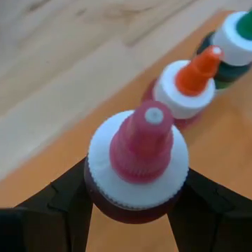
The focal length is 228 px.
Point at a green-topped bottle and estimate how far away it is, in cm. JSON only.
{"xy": [241, 36], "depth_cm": 12.1}
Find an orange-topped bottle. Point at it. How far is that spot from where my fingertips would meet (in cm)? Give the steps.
Where the fingertips would meet: pixel (129, 168), depth ≈ 11.0 cm
Orange-topped bottle: pixel (189, 82), depth ≈ 10.1 cm
Ahead = object depth - fingertip depth = 10.1 - 11.0 = -0.9 cm
Right of the fingertips ≈ 2.6 cm
Down from the fingertips ≈ -3.9 cm
Straight-line distance = sqrt(ahead^2 + right^2 + down^2) = sqrt((-0.9)^2 + 2.6^2 + (-3.9)^2) = 4.8 cm
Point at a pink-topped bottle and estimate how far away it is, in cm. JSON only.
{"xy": [138, 157], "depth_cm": 6.4}
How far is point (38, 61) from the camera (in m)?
0.22
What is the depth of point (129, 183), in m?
0.07
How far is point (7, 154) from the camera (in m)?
0.19
